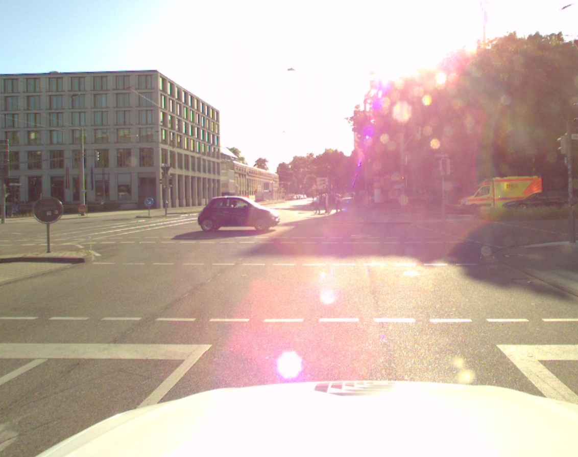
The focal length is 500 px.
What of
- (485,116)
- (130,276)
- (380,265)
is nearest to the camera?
(130,276)

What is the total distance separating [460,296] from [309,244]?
8693 millimetres

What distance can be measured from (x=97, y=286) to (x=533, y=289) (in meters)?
7.41

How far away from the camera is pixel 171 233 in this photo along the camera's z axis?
2114 cm

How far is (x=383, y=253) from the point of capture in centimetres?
1324

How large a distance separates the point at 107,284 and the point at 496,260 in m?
8.33

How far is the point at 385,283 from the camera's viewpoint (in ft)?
28.8

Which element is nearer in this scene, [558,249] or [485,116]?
[558,249]

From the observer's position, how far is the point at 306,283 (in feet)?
29.6

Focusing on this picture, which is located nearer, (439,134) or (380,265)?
(380,265)

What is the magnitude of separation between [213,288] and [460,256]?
6696mm

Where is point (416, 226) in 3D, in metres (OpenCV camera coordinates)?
(5.83, -0.08, 21.87)

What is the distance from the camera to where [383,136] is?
1789 inches

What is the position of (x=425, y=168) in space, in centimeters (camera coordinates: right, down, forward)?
(1328, -571, 4622)

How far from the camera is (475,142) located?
1537 inches

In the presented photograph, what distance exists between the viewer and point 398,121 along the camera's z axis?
45383 mm

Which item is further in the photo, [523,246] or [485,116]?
[485,116]

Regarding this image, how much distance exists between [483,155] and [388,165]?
8620mm

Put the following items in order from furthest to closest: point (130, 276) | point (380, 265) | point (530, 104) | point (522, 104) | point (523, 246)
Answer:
point (522, 104) → point (530, 104) → point (523, 246) → point (380, 265) → point (130, 276)

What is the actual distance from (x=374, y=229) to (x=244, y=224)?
5.58 m

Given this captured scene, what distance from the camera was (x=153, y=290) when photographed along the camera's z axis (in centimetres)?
878

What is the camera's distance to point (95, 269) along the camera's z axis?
11.3 m

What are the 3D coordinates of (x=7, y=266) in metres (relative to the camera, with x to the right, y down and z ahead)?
(-6.04, 0.76, 11.76)
